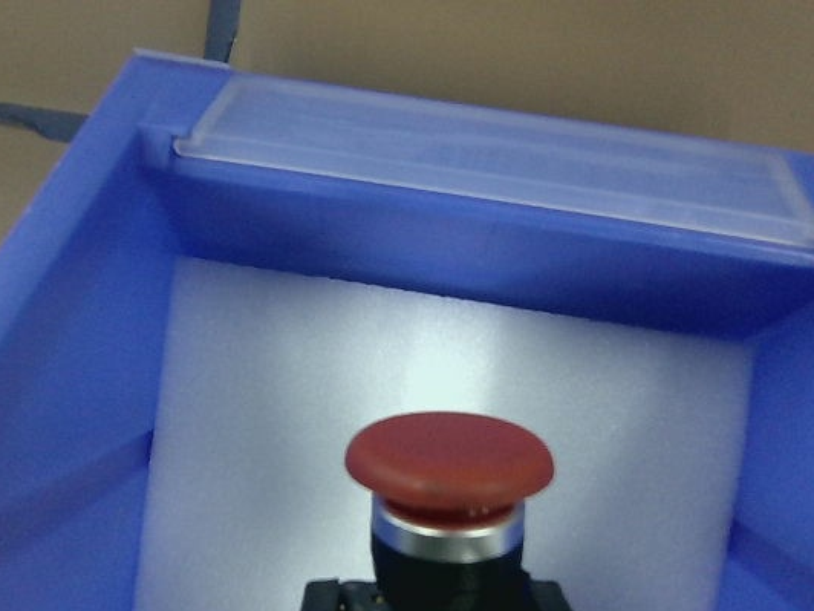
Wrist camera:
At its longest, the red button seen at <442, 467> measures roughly 1.6 inches.
